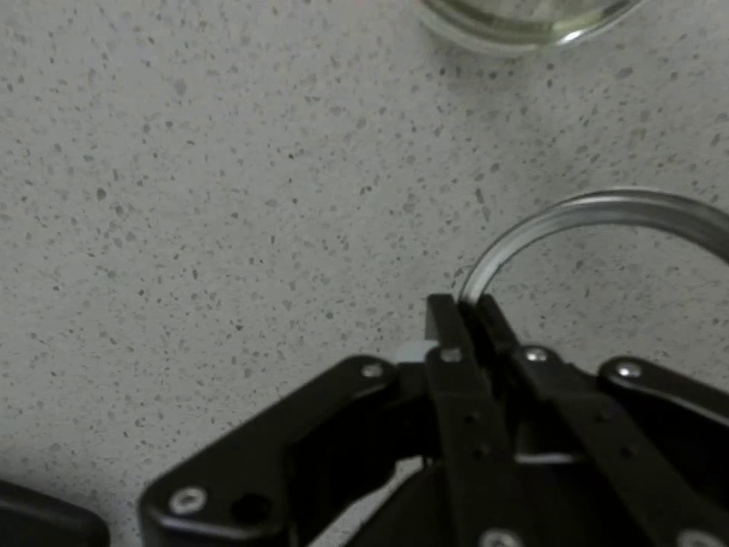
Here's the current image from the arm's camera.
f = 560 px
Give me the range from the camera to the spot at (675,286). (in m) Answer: 0.222 m
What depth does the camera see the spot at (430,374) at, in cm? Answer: 12.0 cm
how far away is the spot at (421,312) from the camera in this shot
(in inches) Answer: 9.0 in
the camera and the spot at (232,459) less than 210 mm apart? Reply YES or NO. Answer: YES
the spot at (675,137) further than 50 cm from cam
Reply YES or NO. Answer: NO
